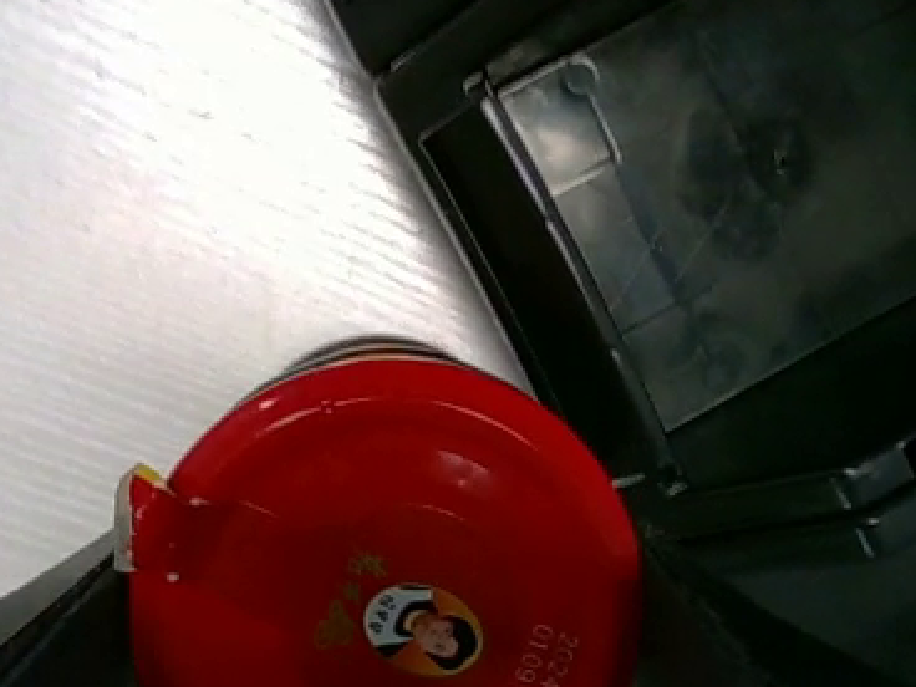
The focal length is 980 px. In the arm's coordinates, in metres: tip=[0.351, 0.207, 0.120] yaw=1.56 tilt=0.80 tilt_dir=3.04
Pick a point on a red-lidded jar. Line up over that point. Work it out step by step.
Red-lidded jar: at (384, 583)
Spot straight below the gripper: (397, 543)
Offset right in the picture ≈ -0.003 m
Offset up in the picture ≈ 0.002 m
Picture right, in the arm's axes = (cos(yaw), sin(yaw)) = (cos(1.56), sin(1.56)) = (0.011, 1.000)
Picture up, in the arm's axes = (-sin(yaw), cos(yaw)) = (-1.000, 0.011)
Move = offset right × picture right + offset up × picture up = -0.003 × (0.011, 1.000) + 0.002 × (-1.000, 0.011) = (-0.002, -0.003) m
Goal = tip + move = (0.351, 0.207) + (-0.002, -0.003) = (0.349, 0.204) m
Length of the move = √((-0.002)² + (-0.003)²) = 0.004 m
Already lined up (within 0.02 m)? 0.004 < 0.02, so yes
